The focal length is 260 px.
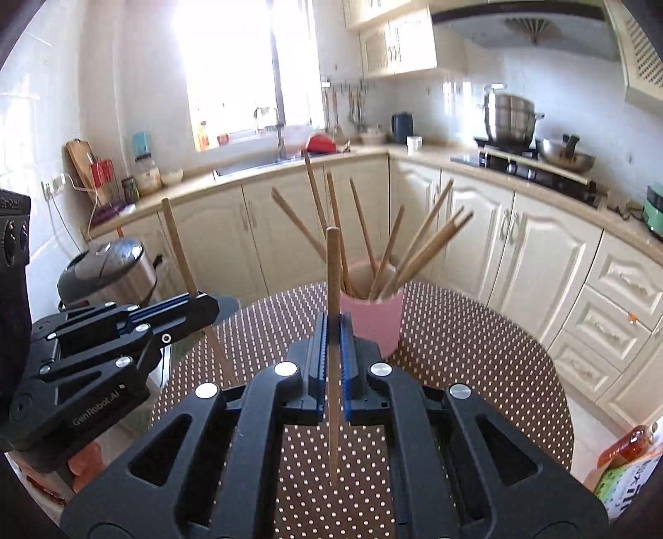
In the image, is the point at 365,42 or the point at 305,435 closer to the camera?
the point at 305,435

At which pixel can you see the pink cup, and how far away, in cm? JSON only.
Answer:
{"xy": [373, 319], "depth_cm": 27.8}

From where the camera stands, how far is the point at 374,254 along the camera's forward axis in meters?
1.694

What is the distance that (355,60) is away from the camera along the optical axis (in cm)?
157.0

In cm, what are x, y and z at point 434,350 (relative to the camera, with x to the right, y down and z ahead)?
(14.2, 13.3, 32.0)

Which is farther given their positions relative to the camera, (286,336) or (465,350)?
(286,336)

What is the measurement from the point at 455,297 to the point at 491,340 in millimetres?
110

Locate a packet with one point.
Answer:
(622, 477)

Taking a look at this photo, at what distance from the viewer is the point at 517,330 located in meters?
0.315

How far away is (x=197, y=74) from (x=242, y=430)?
192.7 centimetres

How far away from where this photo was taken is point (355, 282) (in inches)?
12.82

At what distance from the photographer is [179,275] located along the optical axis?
1.106 m

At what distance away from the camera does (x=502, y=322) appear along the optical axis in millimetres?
336

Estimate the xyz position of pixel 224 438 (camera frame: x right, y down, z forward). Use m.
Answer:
(-0.033, 0.055, 0.057)

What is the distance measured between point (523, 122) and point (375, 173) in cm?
89.2

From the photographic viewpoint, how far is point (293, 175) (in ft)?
3.937

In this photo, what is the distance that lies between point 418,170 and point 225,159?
3.933 feet

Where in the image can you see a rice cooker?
(108, 270)

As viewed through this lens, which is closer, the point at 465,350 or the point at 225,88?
the point at 465,350

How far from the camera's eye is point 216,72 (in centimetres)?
126.8
